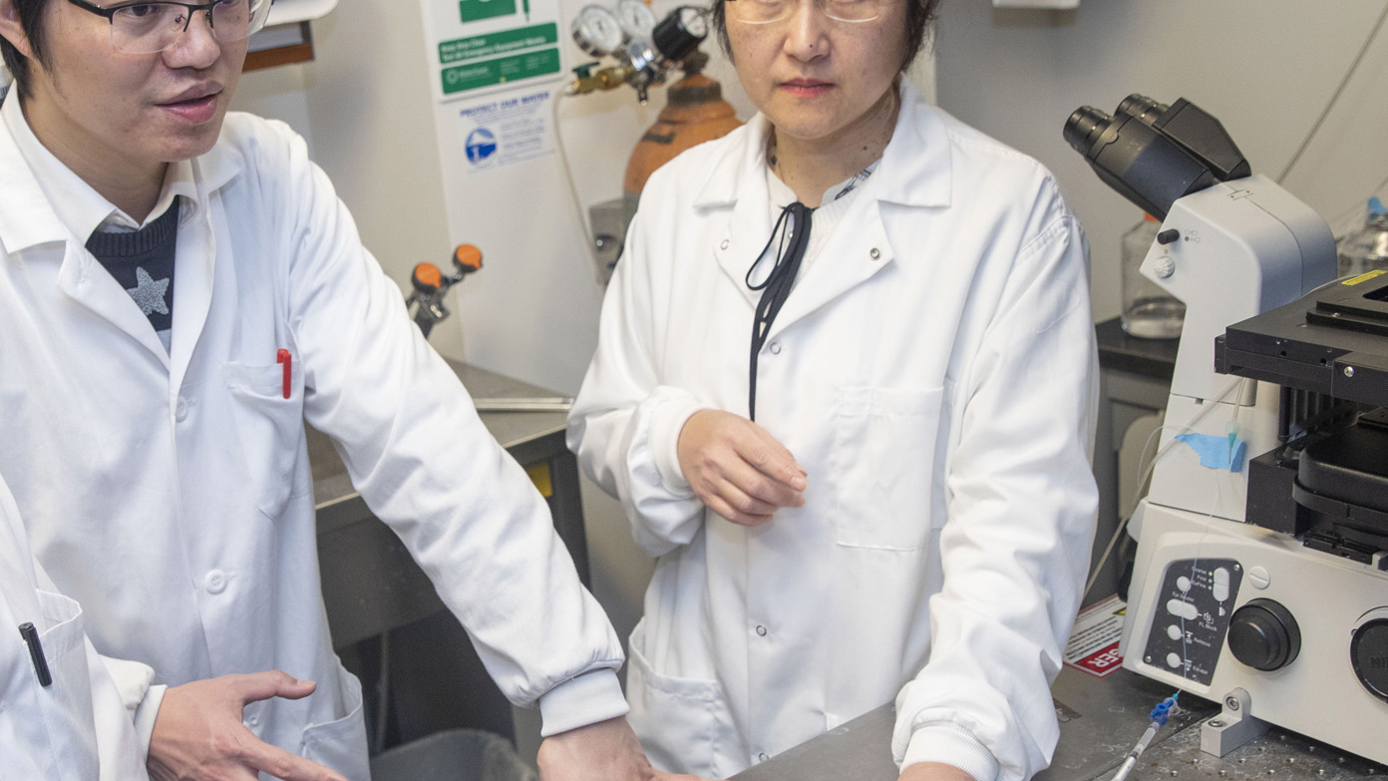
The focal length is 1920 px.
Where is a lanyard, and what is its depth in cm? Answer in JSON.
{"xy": [775, 283], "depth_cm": 165.3}
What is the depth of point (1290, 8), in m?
2.793
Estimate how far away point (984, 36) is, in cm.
314.4
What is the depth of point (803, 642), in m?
1.636
